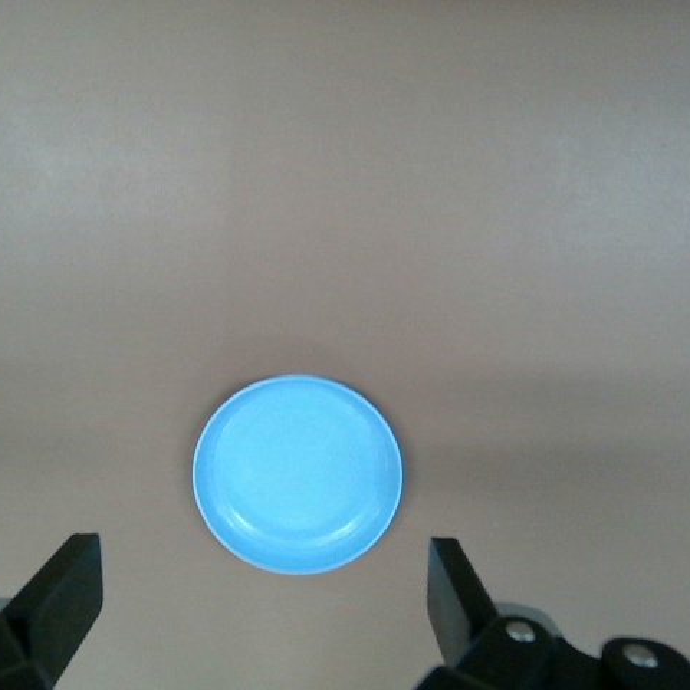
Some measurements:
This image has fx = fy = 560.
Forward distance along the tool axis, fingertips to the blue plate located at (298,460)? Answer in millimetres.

Roughly 362 millimetres.

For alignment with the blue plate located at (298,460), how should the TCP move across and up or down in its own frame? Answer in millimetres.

Right by 6 millimetres; down by 92 millimetres.

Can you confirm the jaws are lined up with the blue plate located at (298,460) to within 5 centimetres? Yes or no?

no

